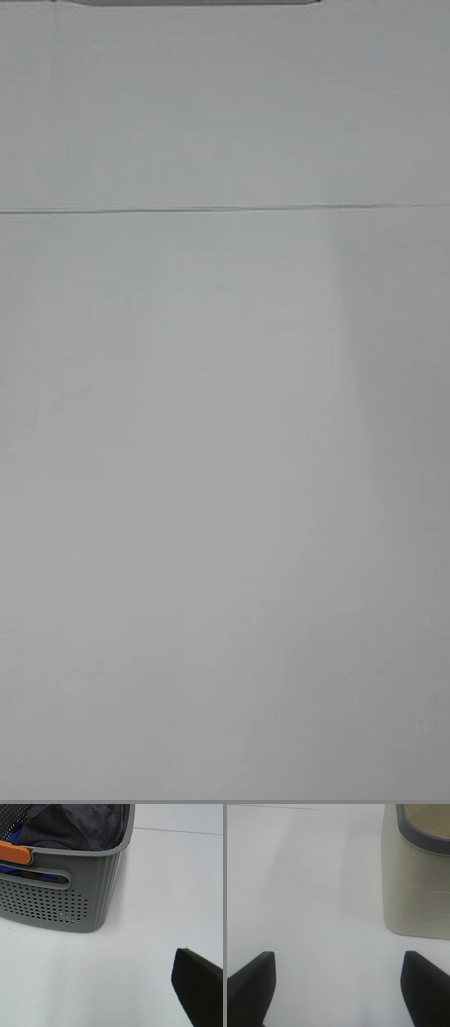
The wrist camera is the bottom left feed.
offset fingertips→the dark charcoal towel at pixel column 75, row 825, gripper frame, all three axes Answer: left: 1.0 cm, then up: 5.9 cm, then forward: 38.5 cm
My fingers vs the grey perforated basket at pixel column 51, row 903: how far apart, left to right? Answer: left: 4.7 cm
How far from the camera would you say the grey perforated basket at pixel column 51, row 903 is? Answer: 37.1 cm
